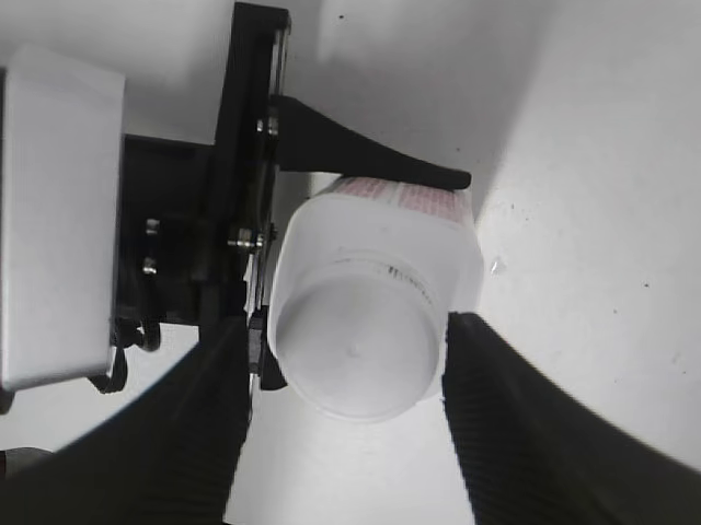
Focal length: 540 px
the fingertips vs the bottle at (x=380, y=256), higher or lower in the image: lower
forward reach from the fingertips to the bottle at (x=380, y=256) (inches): 0.8
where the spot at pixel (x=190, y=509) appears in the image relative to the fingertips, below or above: below
